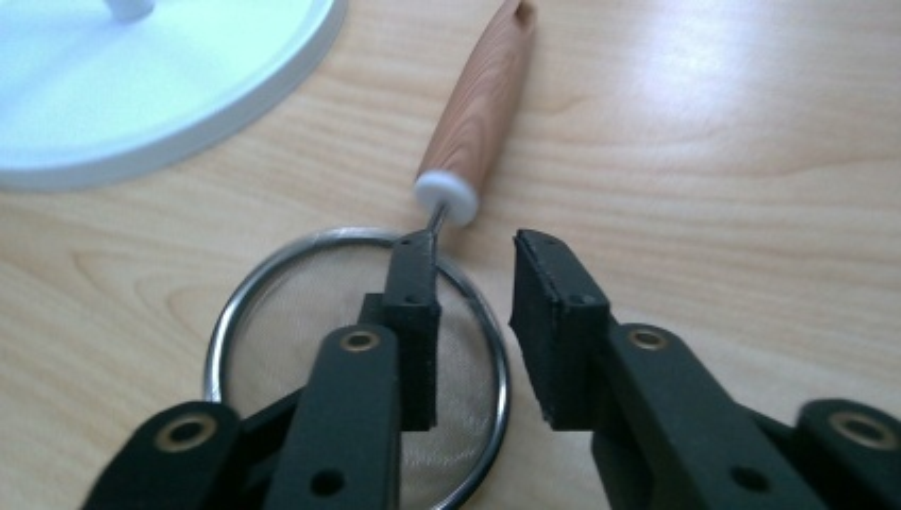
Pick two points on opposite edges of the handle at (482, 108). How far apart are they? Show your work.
Actual size: about 2.2 cm
Edges: (452, 97), (511, 120)
Apparent size = sqrt((511 - 452)^2 + (120 - 97)^2) = 63 px
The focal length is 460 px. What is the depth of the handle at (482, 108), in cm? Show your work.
Depth = focal length * actual size / apparent size = 460 * 2.2 / 63 = 16.1 cm
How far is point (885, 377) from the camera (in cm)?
11.8
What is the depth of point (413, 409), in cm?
7.9
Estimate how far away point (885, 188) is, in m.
0.146
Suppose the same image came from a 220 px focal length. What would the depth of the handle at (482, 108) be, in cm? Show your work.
Depth = focal length * actual size / apparent size = 220 * 2.2 / 63 = 7.7 cm
